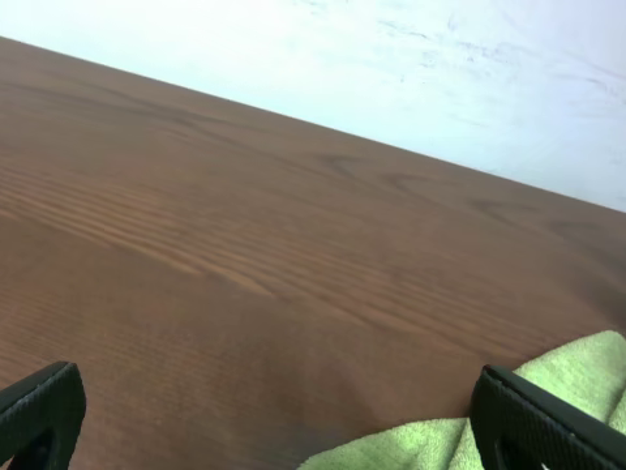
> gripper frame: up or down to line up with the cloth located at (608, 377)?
down
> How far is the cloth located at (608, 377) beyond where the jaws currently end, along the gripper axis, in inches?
around 6.9 inches
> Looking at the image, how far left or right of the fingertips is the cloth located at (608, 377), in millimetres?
262 millimetres to the right
